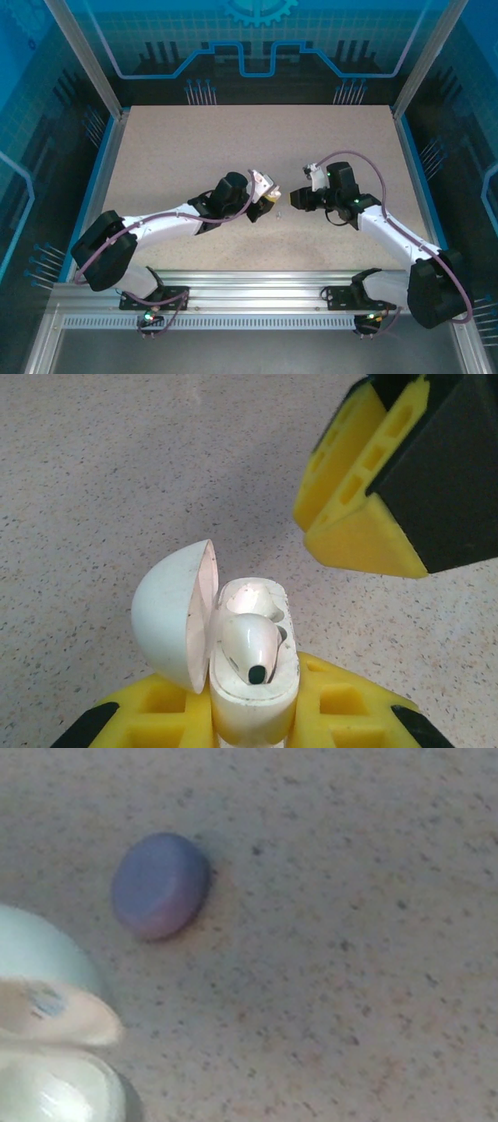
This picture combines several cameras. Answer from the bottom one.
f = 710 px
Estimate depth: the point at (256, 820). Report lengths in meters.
Roughly 0.326 m.
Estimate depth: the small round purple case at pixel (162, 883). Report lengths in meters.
Roughly 0.317 m.
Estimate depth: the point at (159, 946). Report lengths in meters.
Roughly 0.332 m.
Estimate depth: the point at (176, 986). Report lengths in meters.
Roughly 0.315 m.
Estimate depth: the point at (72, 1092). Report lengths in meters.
Roughly 0.104 m.
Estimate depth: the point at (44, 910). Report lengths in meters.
Roughly 0.400 m.
